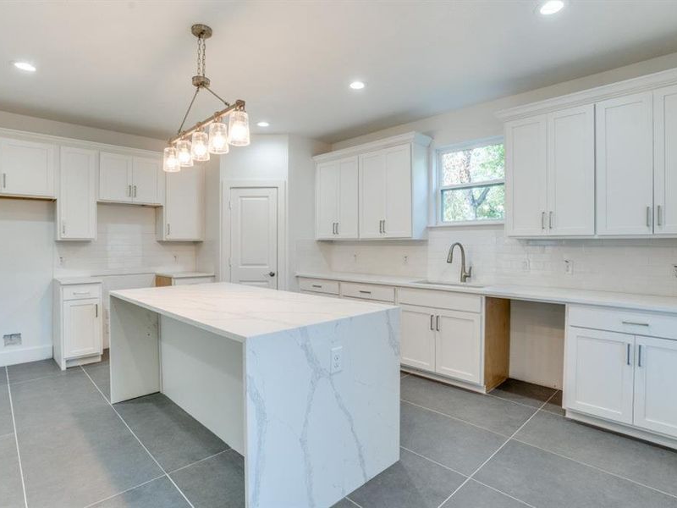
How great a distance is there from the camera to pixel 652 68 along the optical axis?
109 inches

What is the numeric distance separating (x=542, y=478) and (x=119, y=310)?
10.5 ft

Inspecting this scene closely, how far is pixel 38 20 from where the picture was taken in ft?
7.77

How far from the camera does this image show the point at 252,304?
232cm

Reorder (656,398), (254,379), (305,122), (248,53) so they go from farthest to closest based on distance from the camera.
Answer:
(305,122), (248,53), (656,398), (254,379)

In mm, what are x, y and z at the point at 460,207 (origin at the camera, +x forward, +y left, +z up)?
(3939, -1293, 487)

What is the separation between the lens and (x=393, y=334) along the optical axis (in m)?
2.17

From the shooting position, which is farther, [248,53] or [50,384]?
[50,384]

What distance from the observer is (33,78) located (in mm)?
3142

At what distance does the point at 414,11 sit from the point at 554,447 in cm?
285

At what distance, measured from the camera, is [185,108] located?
12.8 ft

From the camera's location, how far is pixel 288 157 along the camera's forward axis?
4.71 m

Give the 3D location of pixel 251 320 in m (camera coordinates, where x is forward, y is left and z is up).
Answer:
(1.83, 0.42, -0.32)

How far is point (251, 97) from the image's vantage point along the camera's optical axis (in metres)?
3.60

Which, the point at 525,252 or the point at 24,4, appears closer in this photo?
the point at 24,4

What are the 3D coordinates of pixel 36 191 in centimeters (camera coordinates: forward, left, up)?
(391, 311, 64)

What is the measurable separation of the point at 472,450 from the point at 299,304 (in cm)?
142

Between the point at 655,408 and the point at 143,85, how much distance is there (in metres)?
4.54

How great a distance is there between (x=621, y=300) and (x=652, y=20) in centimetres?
177

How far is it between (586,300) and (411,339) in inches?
60.7

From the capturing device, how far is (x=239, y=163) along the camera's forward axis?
15.5 ft

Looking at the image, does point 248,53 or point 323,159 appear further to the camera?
point 323,159

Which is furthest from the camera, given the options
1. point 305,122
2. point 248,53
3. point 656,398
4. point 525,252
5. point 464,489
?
point 305,122
